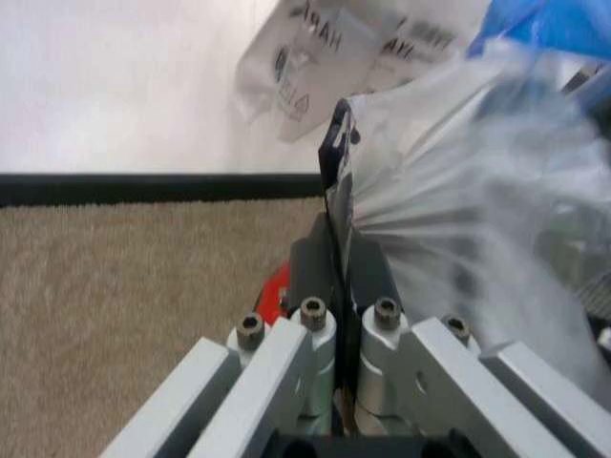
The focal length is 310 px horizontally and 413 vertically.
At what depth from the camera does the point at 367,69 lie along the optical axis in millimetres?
383

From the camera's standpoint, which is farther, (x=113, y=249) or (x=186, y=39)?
(x=113, y=249)

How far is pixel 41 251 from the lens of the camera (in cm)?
41.8

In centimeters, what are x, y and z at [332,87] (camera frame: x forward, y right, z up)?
(36.7, 3.2, 12.6)

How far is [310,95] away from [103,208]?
1.131ft

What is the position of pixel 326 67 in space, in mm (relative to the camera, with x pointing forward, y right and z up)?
(345, 24, 136)

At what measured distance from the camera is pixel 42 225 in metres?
0.430

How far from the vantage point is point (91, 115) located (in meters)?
0.374

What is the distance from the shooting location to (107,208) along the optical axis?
47.0 centimetres

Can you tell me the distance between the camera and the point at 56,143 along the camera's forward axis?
0.388 metres

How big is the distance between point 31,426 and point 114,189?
240 mm

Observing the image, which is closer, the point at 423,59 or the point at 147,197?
the point at 423,59

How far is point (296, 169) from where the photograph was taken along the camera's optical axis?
0.543 metres

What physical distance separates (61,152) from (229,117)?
21.8 centimetres

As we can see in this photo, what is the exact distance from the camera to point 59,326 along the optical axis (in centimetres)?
39.2

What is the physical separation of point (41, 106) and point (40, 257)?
16.0 centimetres

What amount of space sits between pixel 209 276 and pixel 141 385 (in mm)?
144

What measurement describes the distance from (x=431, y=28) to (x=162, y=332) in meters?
0.451

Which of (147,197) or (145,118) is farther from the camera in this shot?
(147,197)

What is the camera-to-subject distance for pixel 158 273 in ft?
1.509

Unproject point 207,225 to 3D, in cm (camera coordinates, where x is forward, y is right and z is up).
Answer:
(51.5, -16.3, 0.5)
